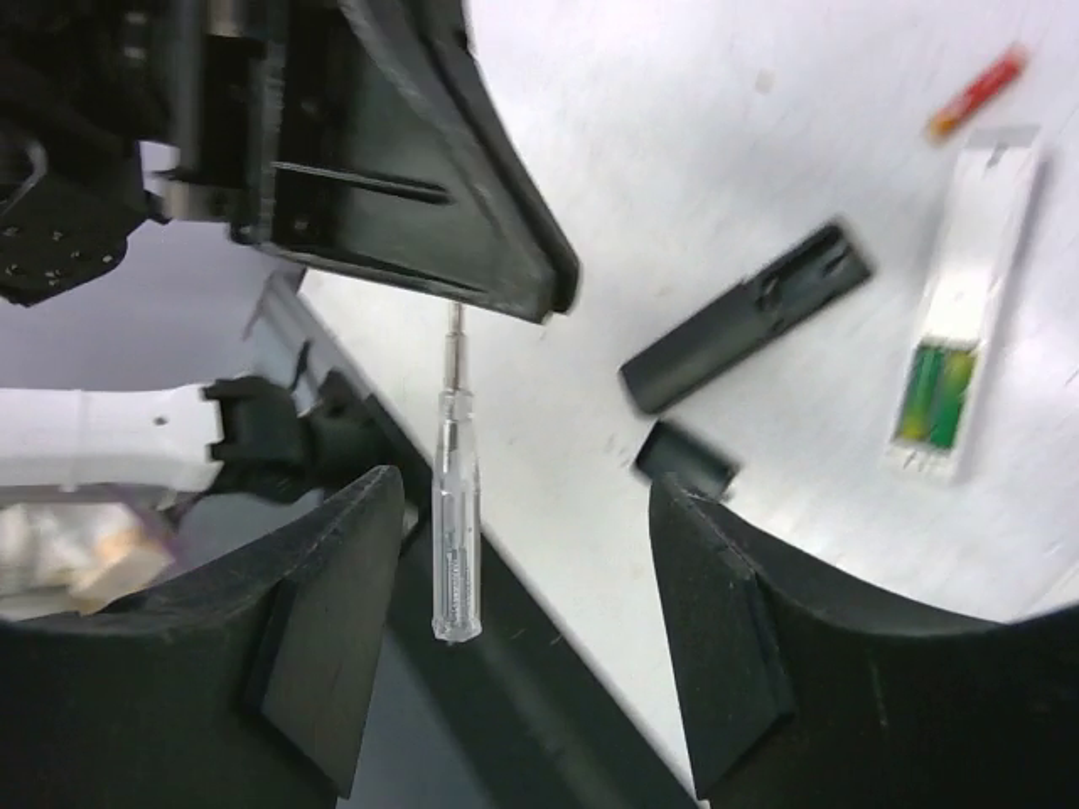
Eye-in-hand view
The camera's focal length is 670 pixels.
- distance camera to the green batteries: 28.7 cm
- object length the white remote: 16.0 cm
